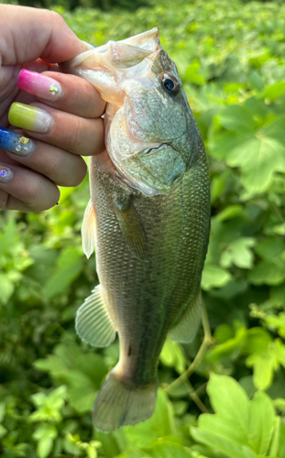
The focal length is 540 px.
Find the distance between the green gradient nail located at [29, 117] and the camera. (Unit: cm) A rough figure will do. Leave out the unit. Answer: 38
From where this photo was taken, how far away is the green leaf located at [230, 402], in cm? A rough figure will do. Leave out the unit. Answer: 50
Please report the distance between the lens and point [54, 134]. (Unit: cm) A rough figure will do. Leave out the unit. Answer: 40
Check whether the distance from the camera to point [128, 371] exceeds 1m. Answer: no
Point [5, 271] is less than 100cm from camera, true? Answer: yes
